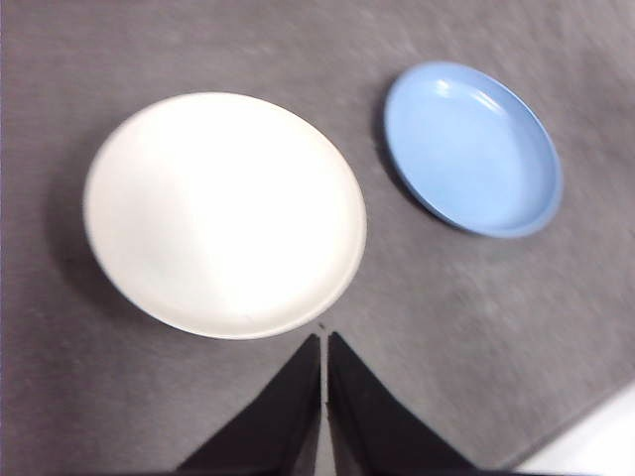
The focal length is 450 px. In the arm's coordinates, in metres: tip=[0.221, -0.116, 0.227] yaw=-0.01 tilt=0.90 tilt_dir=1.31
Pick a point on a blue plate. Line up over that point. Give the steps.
Blue plate: at (472, 147)
Where the gripper would land: (234, 430)
Error right in the picture: about 0.222 m
Error up in the picture: about 0.280 m
Picture right, in the arm's axes = (cos(yaw), sin(yaw)) = (cos(-0.01), sin(-0.01)) = (1.000, -0.010)
Picture up, in the arm's axes = (-sin(yaw), cos(yaw)) = (0.010, 1.000)
Move = error right * picture right + error up * picture up = 0.222 * (1.000, -0.010) + 0.280 * (0.010, 1.000) = (0.225, 0.278) m
New position = tip + move = (0.221, -0.116) + (0.225, 0.278) = (0.446, 0.162) m
Length of the move = sqrt(0.225^2 + 0.278^2) = 0.358 m
Lined up to begin with (within 0.02 m)? 0.358 >= 0.02, so no
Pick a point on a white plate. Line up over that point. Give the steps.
White plate: at (224, 213)
Where the gripper would land: (234, 430)
Error right in the picture: about -0.024 m
Error up in the picture: about 0.156 m
Picture right, in the arm's axes = (cos(yaw), sin(yaw)) = (cos(-0.01), sin(-0.01)) = (1.000, -0.010)
Picture up, in the arm's axes = (-sin(yaw), cos(yaw)) = (0.010, 1.000)
Move = error right * picture right + error up * picture up = -0.024 * (1.000, -0.010) + 0.156 * (0.010, 1.000) = (-0.022, 0.156) m
New position = tip + move = (0.221, -0.116) + (-0.022, 0.156) = (0.199, 0.040) m
Length of the move = sqrt((-0.022)^2 + 0.156^2) = 0.158 m
Lined up to begin with (within 0.02 m)? 0.158 >= 0.02, so no
